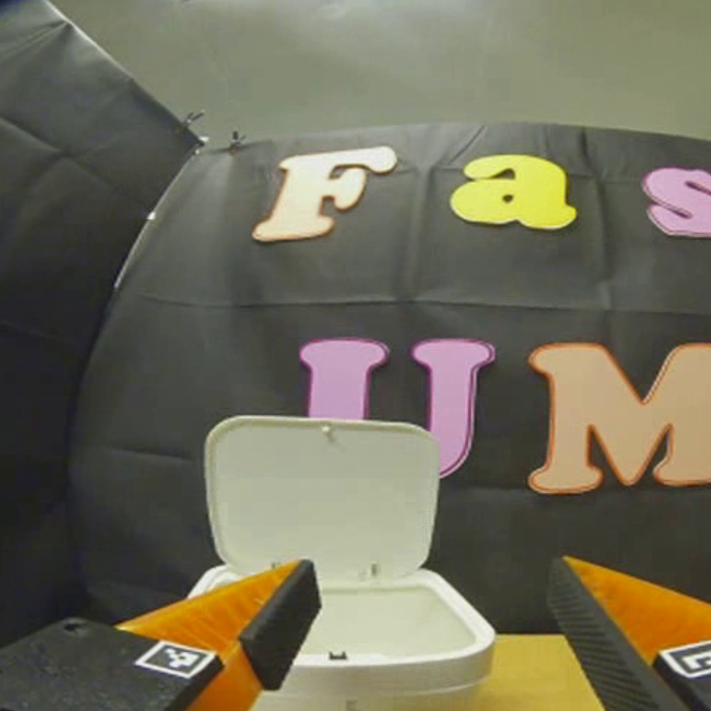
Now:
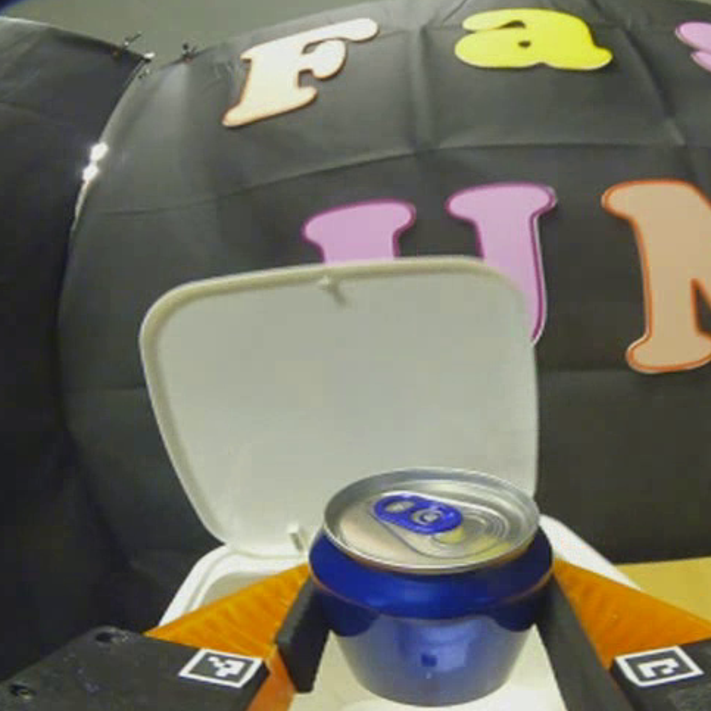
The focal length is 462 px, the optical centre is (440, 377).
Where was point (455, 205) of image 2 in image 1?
[418, 352]
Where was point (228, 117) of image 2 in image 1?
[258, 230]
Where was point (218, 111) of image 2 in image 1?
[251, 220]
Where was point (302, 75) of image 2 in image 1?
[325, 202]
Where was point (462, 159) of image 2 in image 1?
[432, 312]
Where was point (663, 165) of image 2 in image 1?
[587, 327]
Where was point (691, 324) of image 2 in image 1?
[583, 459]
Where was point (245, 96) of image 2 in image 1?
[275, 211]
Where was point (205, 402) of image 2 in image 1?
[240, 474]
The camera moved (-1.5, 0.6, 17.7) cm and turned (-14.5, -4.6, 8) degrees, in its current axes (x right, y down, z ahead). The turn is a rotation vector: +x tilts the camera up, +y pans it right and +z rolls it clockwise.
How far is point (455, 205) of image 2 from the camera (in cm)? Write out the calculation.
In image 1: (418, 352)
Lens distortion: too large to triangulate
Estimated depth ≈ 52.8 cm
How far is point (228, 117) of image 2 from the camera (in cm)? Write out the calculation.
In image 1: (258, 230)
Lens distortion: too large to triangulate
Estimated depth ≈ 58.9 cm
